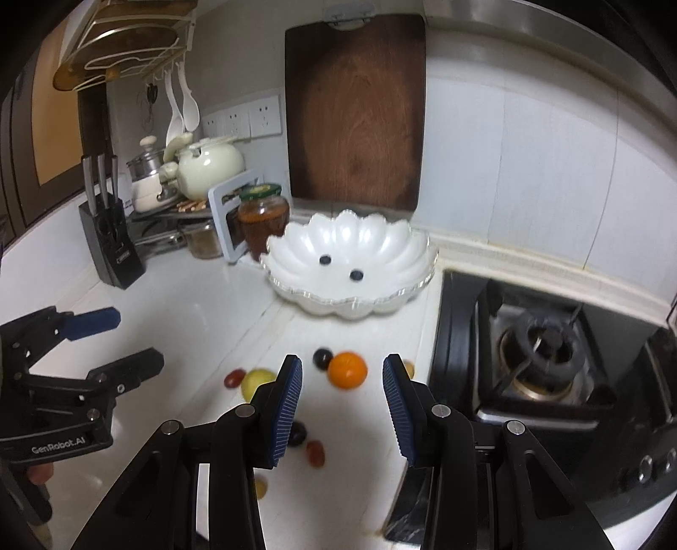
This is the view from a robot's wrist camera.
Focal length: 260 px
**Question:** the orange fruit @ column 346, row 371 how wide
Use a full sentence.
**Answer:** The orange fruit @ column 346, row 371 is approximately 0.043 m in width.

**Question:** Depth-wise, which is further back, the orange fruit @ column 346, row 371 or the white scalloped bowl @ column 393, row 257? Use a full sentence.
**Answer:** Of the orange fruit @ column 346, row 371 and the white scalloped bowl @ column 393, row 257, the one with the larger depth is the white scalloped bowl.

